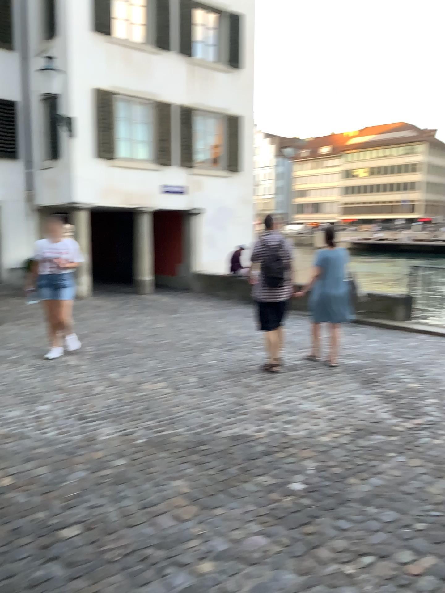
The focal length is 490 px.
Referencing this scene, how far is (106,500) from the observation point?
8.78 feet

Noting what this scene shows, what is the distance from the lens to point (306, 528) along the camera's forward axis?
245cm

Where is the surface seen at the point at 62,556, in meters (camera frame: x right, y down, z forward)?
(-0.71, 1.19, 2.21)

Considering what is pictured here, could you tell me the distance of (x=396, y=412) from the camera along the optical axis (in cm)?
416

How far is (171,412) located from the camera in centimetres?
404

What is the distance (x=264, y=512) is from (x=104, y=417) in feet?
5.72

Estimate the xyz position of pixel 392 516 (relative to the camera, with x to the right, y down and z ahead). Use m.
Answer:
(0.89, 1.18, 2.58)

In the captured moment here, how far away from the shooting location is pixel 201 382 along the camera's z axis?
4922 mm

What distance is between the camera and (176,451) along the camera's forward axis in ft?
10.8

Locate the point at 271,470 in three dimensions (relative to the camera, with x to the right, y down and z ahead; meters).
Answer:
(0.31, 1.12, 3.06)

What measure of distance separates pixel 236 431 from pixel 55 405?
156 centimetres

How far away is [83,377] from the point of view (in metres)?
4.90

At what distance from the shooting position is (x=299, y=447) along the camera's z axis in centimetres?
341

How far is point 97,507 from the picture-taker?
103 inches

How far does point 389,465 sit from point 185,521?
1.42 m

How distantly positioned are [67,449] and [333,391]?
2529 millimetres
